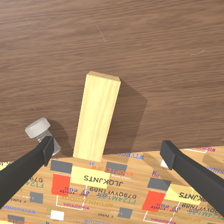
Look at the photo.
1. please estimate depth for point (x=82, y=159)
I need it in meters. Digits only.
0.243
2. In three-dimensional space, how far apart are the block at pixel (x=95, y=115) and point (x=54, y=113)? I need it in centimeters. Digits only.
7.7
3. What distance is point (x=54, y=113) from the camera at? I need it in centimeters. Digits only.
21.4
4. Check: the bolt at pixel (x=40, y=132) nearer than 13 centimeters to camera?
No
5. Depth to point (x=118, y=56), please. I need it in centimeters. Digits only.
18.9
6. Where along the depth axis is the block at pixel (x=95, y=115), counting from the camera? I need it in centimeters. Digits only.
17.3
